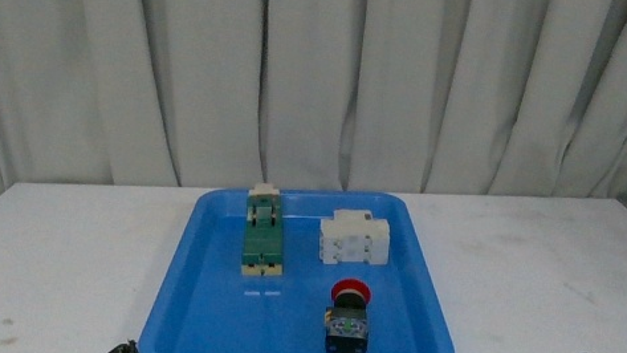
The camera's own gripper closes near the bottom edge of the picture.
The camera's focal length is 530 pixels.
Must the jaws be moved left so they line up with the button @ (x=349, y=321)? Answer yes or no.

no

If the end effector travels 40 cm straight along where it's pointed, does it stop short of the button @ (x=349, y=321)? Answer yes or no.

no

